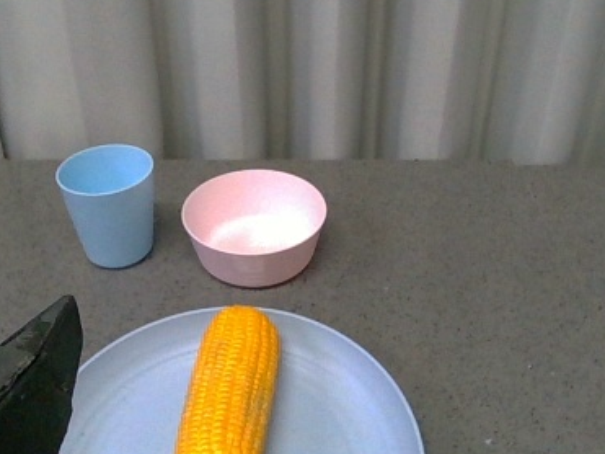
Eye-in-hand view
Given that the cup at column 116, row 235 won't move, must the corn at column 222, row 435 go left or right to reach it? Left.
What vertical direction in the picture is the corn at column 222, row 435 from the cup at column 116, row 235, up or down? Down.
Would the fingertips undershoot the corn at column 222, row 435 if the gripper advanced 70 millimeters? Yes.
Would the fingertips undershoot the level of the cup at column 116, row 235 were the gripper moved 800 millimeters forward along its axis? No.
